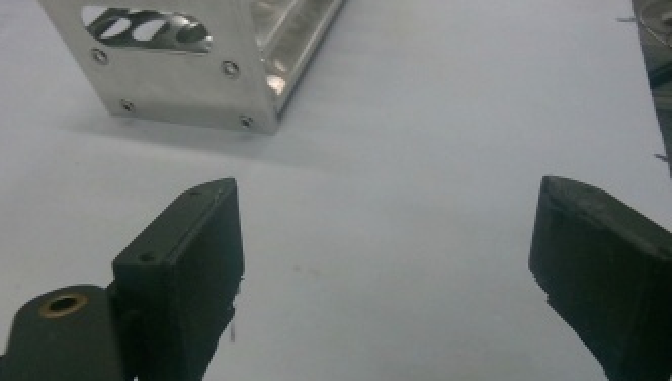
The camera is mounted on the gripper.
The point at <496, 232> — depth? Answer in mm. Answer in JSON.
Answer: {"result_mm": 175}
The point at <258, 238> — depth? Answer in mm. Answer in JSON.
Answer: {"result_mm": 186}
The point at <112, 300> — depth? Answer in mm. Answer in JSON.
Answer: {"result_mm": 71}
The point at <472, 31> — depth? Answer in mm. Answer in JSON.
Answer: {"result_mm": 277}
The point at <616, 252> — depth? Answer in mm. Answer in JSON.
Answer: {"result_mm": 75}
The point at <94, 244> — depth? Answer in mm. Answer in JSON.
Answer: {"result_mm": 192}
